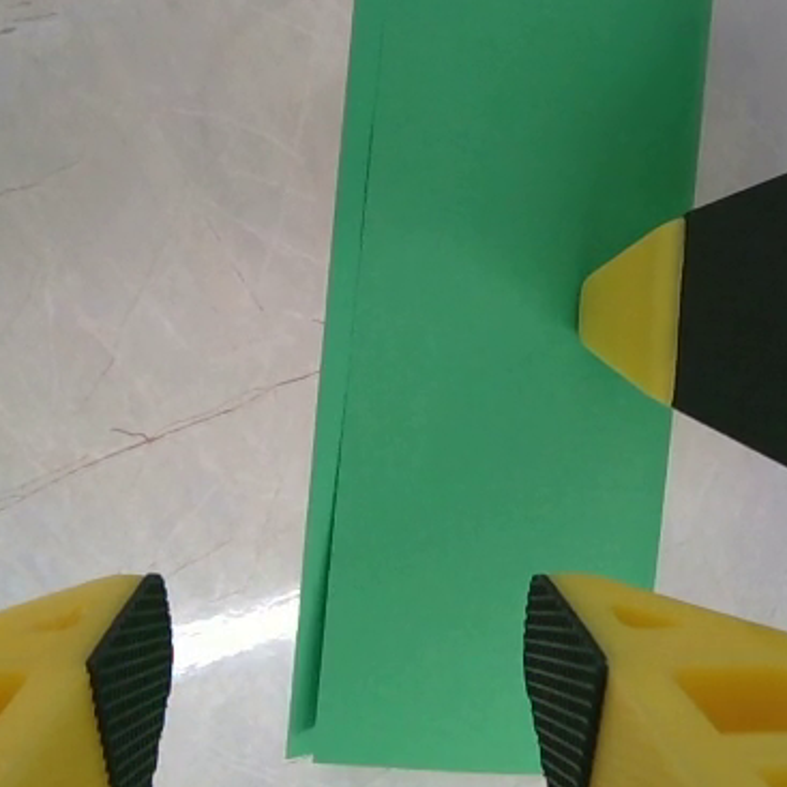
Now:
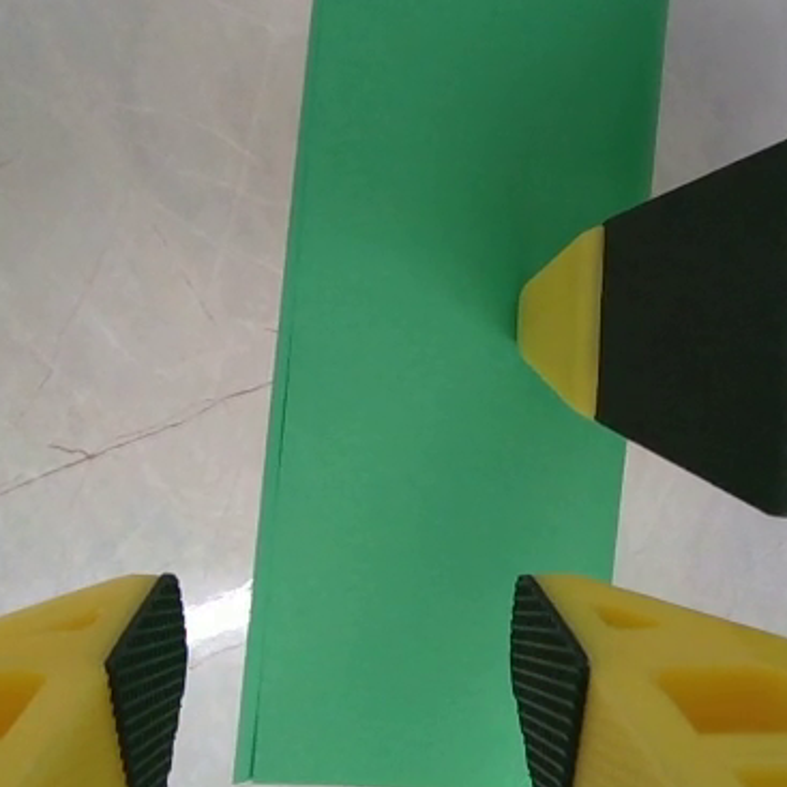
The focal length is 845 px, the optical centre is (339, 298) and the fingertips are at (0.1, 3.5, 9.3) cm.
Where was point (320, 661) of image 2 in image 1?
[368, 642]
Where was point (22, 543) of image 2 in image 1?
[87, 520]
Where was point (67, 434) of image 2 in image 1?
[128, 418]
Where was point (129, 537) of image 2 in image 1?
[186, 516]
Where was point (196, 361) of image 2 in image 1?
[247, 350]
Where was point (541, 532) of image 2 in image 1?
[597, 520]
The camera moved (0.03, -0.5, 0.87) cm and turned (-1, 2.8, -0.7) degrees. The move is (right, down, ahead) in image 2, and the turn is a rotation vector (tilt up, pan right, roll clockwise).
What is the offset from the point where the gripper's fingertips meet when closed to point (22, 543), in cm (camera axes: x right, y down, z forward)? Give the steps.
Same point in image 1: (87, 520)
Lens distortion: small
With the camera's turn undone = (87, 520) rotated by (1, -2.8, 0.7) degrees = (40, 504)
Parallax in y = 504 - 543 = -39 px
Pixels from centre = 504 - 298 = 206 px
Depth = (focal length * move down - pixels from centre * move ahead) / parallax = (845 * (-0.5) - 206 * 0.87) / (-39) = (-422.5 - 179.22) / (-39) = -601.72 / (-39) = 15.4 cm
Right of the camera = (x - centre x) * depth / focal length = (22 - 339) * 15.4 / 845 = -5.8 cm
Down from the camera = (y - centre y) * depth / focal length = (543 - 298) * 15.4 / 845 = 4.5 cm
Offset = (right, down, depth) - fingertips = (-5.8, 4.5, 15.4) - (0.1, 3.5, 9.3) = (-5.9, 1.0, 6.1) cm
Between the fingers? no
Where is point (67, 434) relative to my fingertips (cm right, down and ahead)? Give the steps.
Same point in image 1: (128, 418)
Lens distortion: small
With the camera's turn undone = (128, 418) rotated by (1, -2.8, 0.7) degrees = (83, 402)
Parallax in y = 402 - 434 = -32 px
Pixels from centre = 402 - 298 = 104 px
Depth = (focal length * move down - pixels from centre * move ahead) / parallax = (845 * (-0.5) - 104 * 0.87) / (-32) = (-422.5 - 90.48) / (-32) = -512.98 / (-32) = 16.0 cm
Right of the camera = (x - centre x) * depth / focal length = (67 - 339) * 16.0 / 845 = -5.2 cm
Down from the camera = (y - centre y) * depth / focal length = (434 - 298) * 16.0 / 845 = 2.6 cm
Offset = (right, down, depth) - fingertips = (-5.2, 2.6, 16.0) - (0.1, 3.5, 9.3) = (-5.3, -0.9, 6.7) cm
Between the fingers? no
